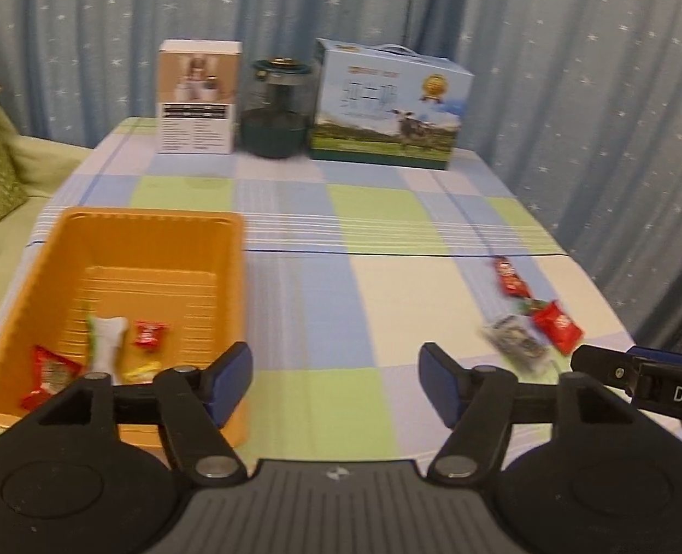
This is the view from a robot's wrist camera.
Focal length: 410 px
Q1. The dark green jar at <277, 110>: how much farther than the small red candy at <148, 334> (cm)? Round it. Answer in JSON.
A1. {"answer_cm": 30}

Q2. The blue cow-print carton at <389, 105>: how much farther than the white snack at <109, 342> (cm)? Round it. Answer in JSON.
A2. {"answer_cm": 35}

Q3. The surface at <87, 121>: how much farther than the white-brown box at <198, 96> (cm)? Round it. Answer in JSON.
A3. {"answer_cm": 46}

